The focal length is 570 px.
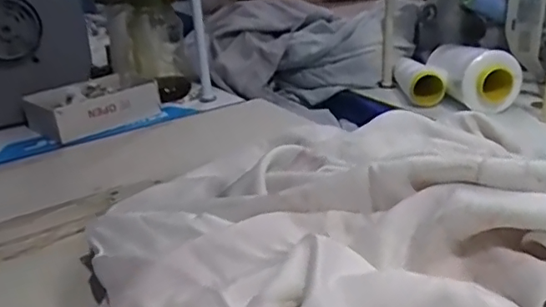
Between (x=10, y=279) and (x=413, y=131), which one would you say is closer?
(x=10, y=279)

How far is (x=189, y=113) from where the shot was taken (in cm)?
90.3

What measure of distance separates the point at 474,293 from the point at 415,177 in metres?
0.114

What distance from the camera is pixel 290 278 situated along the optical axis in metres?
0.383

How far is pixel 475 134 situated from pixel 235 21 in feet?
2.013

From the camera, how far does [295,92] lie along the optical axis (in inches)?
42.12

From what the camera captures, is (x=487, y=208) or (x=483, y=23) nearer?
(x=487, y=208)

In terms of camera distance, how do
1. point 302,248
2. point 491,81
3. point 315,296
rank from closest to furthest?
point 315,296, point 302,248, point 491,81

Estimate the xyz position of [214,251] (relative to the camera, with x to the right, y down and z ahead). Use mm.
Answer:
(-42, 71, 406)

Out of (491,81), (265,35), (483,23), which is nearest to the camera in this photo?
(491,81)

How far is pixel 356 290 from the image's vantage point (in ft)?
1.222

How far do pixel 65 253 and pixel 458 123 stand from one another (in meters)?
0.463

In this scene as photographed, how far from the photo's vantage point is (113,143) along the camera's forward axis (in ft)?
2.618

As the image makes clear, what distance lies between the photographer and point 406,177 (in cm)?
45.4

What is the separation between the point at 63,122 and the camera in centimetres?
79.3

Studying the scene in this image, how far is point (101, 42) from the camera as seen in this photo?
1.268 metres

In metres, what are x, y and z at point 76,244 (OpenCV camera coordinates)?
(-0.195, 0.090, 0.562)

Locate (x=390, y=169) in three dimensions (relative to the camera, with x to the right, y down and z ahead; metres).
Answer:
(0.094, 0.013, 0.454)

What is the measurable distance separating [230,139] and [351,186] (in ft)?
0.957

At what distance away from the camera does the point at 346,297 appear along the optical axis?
1.198 feet

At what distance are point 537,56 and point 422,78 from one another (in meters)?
0.238

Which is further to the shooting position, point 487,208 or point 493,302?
point 487,208

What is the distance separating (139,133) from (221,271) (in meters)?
0.471
